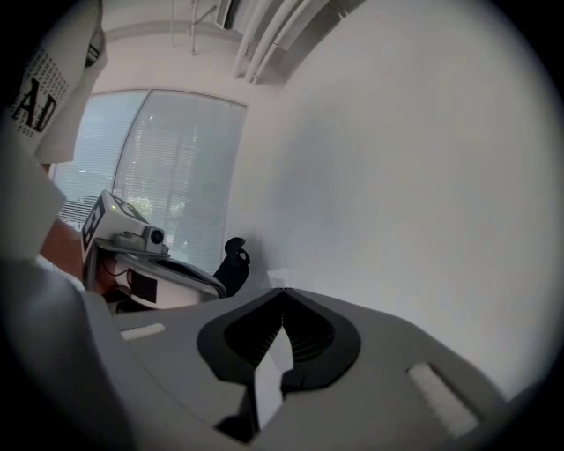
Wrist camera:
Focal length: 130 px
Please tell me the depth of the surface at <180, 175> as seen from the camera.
It's about 92.1cm away.
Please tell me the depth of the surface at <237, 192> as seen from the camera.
It's about 114.7cm away.
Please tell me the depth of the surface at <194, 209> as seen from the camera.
It's about 100.5cm away.
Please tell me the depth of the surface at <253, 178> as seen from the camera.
It's about 119.1cm away.
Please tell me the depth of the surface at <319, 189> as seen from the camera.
It's about 50.8cm away.
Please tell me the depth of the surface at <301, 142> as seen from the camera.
It's about 63.2cm away.
